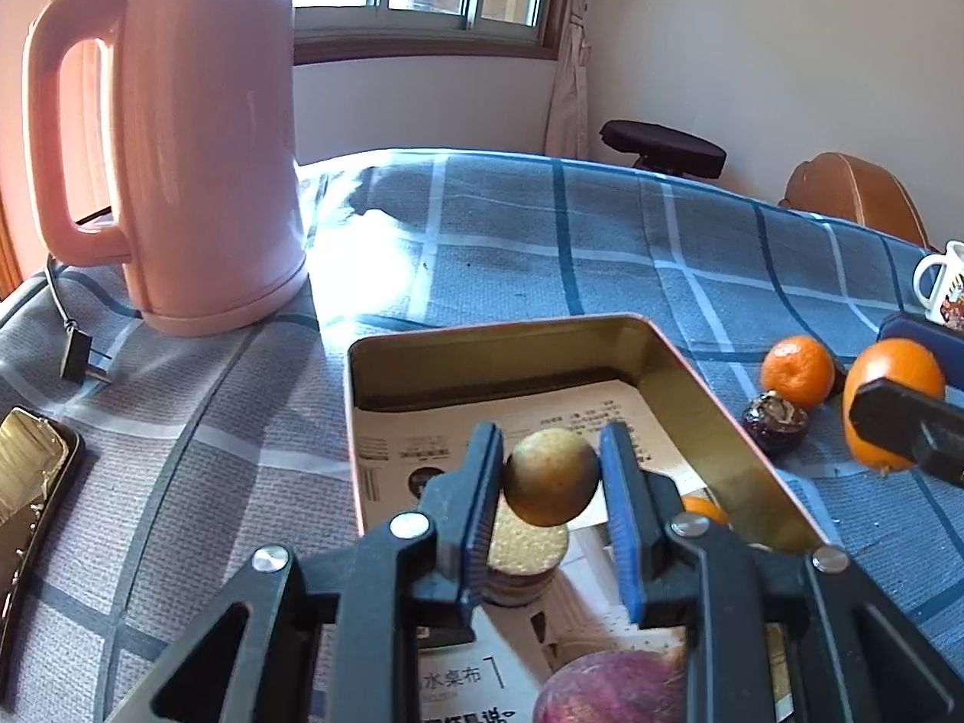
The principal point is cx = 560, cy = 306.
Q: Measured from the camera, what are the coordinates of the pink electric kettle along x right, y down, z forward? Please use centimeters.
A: (-19.8, -4.8, 21.2)
